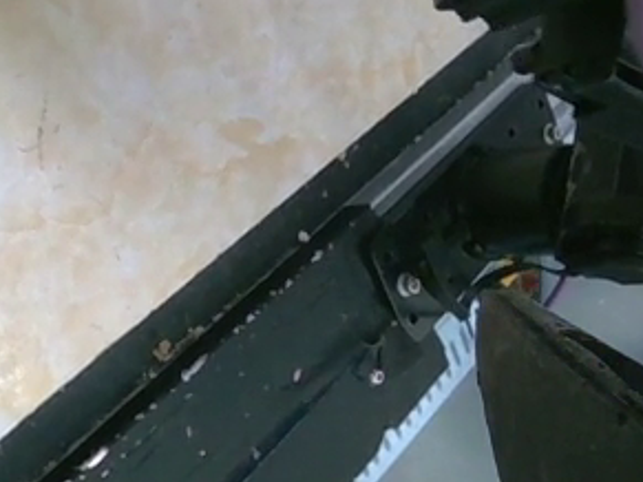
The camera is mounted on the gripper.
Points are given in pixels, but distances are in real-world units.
1. Judging from the image, how far is the spot at 283,343 from the spot at 74,281?
12.6 cm
2. Give me the range from the camera to the spot at 283,343.
48.1 cm
3. Is distance camera to the spot at 624,434 smaller than 5 cm? Answer yes or no.
no
4. Who's farther from the camera here, the spot at 74,281 or the spot at 372,286?
the spot at 372,286
5. What distance is the spot at 458,142 from the camera at?
57.7 cm
6. Does the spot at 416,65 sit beyond the 100 cm mark from the camera? Answer yes or no.
no
